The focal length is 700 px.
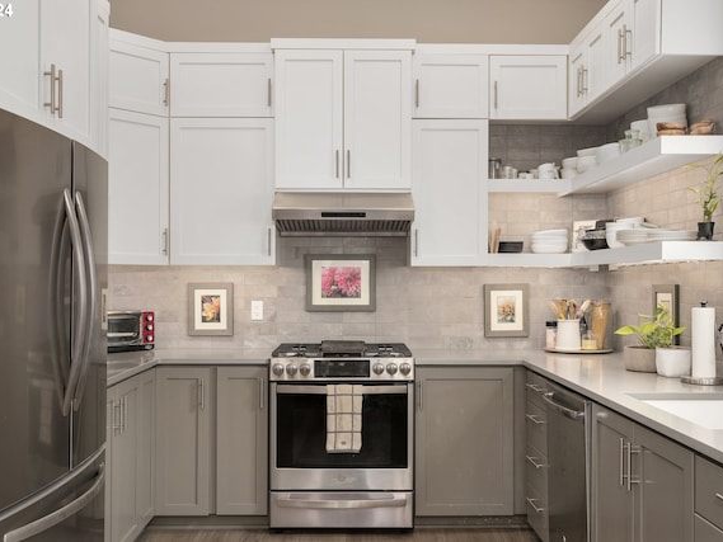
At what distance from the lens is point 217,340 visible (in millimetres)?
4434

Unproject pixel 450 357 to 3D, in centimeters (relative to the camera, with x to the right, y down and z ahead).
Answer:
(50, 49, 395)

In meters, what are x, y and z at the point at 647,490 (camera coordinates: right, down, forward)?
(0.91, 0.70, 2.25)

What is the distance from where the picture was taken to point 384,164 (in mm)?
4090

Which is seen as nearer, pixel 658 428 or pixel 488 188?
pixel 658 428

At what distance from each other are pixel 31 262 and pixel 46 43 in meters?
0.73

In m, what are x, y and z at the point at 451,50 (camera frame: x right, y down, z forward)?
(0.53, -1.31, 4.15)

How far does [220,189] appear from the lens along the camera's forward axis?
4.12m

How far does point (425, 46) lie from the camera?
13.6 feet

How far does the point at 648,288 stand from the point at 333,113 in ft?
6.58

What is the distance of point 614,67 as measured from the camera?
344 cm

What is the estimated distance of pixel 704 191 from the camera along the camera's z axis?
3094 mm

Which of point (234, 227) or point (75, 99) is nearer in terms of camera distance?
point (75, 99)

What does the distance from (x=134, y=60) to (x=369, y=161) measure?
145cm

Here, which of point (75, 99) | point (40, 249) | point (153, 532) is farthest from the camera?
point (153, 532)

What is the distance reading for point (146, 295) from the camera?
4.42m

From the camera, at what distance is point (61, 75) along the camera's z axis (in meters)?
2.31

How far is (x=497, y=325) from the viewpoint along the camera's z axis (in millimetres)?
4452

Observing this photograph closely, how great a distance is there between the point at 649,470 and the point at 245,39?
3523 mm

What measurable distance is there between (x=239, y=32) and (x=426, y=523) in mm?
3209

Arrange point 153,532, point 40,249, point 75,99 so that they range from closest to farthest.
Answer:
point 40,249 < point 75,99 < point 153,532

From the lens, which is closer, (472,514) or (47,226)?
(47,226)

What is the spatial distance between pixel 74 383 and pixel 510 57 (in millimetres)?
3096
